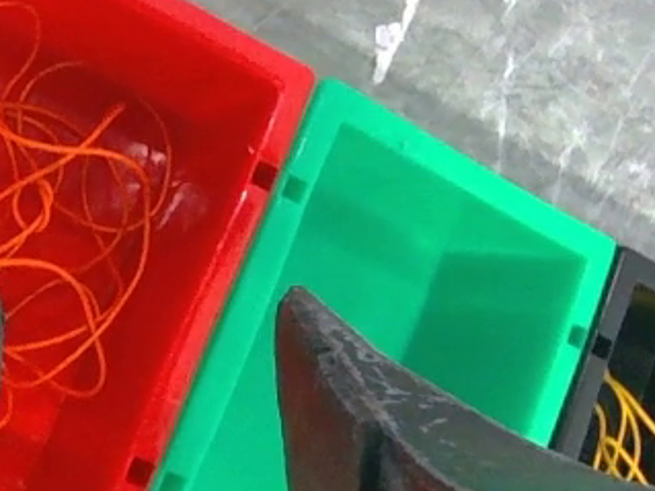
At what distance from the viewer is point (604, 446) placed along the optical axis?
1.279 ft

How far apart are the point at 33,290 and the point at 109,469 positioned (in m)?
0.079

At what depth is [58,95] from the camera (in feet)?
0.958

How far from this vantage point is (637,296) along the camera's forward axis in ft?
1.080

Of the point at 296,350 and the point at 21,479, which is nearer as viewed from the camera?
the point at 296,350

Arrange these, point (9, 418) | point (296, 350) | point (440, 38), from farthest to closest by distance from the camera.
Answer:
point (440, 38), point (9, 418), point (296, 350)

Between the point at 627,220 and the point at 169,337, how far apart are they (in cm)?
25.3

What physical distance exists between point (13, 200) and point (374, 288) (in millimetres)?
145

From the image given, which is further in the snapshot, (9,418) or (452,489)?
(9,418)

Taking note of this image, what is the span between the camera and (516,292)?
0.327 m

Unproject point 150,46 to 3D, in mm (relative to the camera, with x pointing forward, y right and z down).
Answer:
(253, -52, -58)

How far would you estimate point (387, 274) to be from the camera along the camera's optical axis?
1.177ft

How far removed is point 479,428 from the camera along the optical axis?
9.1 centimetres

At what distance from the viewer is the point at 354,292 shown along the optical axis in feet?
1.158

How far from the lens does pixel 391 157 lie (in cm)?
27.6

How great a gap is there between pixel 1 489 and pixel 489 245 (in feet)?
0.622

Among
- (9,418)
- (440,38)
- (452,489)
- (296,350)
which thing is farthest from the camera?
(440,38)

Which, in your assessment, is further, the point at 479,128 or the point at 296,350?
the point at 479,128

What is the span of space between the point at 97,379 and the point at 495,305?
5.71 inches

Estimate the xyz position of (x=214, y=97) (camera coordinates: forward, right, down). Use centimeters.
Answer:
(27.5, -3.6, -4.7)

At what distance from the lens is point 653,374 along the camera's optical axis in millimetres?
423

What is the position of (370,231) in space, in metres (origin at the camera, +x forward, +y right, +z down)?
(0.349, 0.015, -0.006)

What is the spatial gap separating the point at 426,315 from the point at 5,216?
0.169m
